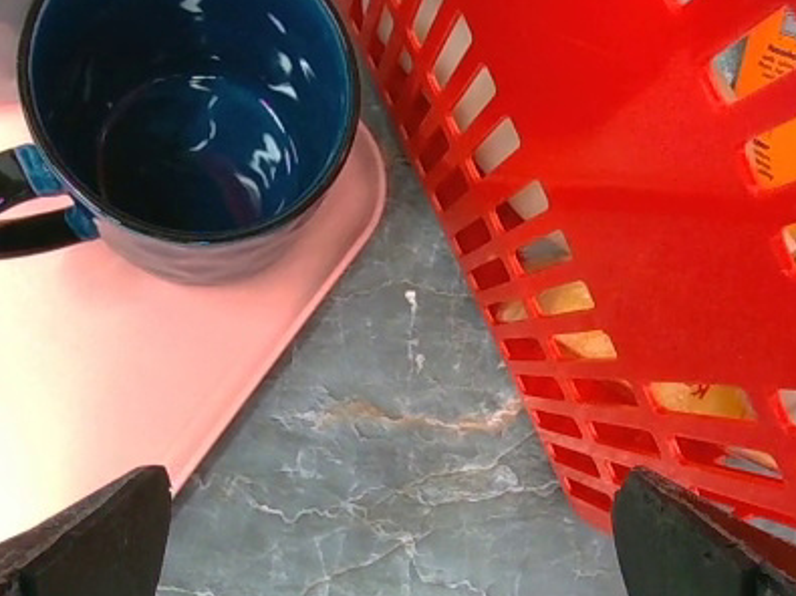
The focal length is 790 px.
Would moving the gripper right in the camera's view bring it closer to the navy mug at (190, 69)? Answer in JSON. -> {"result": "no"}
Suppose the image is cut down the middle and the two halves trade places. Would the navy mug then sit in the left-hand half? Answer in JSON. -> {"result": "no"}
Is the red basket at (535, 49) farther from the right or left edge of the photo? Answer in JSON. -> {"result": "left"}
